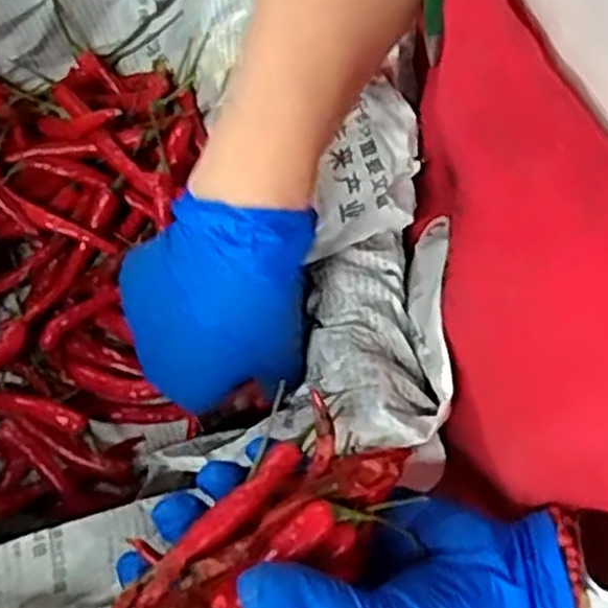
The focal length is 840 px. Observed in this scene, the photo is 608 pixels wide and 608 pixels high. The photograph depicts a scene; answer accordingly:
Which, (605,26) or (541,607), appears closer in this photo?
(605,26)

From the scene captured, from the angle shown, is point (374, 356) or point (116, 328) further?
point (116, 328)

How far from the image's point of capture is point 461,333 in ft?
1.102

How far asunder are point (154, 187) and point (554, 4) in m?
0.267

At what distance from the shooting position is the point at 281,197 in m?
0.335

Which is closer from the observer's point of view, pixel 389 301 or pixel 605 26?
pixel 605 26

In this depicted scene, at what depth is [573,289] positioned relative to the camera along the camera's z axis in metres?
0.251

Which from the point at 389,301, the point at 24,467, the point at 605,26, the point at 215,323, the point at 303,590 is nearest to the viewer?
the point at 605,26

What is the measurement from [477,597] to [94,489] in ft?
0.763

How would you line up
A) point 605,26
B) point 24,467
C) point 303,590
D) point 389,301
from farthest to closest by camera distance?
point 24,467
point 389,301
point 303,590
point 605,26

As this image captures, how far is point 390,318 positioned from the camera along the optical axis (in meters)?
0.387

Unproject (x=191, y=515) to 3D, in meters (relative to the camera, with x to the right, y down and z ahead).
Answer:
(-0.040, 0.076, 0.307)

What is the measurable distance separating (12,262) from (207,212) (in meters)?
0.186

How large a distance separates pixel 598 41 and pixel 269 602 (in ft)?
0.638

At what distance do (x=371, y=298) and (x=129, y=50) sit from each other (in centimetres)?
24.0

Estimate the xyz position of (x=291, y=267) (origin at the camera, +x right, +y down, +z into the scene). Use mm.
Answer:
(-5, -15, 342)

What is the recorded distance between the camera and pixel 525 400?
0.990 ft

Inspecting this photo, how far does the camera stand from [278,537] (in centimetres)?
28.6

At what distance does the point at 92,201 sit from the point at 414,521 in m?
0.252

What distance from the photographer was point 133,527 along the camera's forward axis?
1.151 ft

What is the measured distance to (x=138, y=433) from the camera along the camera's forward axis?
0.464 m

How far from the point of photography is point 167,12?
483 millimetres

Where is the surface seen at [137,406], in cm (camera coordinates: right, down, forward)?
(-9.1, 5.6, 46.4)
